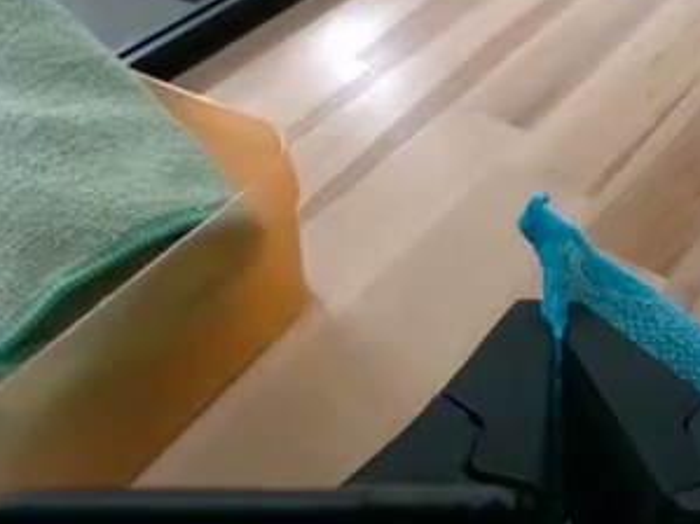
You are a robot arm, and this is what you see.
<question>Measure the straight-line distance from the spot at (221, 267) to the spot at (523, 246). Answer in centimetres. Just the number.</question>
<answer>11.0</answer>
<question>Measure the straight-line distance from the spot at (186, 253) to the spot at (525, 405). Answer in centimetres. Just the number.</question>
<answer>16.4</answer>
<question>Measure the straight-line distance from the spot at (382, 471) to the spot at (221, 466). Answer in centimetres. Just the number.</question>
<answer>19.2</answer>
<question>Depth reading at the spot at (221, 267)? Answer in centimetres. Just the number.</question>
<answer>23.7</answer>
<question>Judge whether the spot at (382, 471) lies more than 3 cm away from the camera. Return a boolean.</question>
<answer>True</answer>
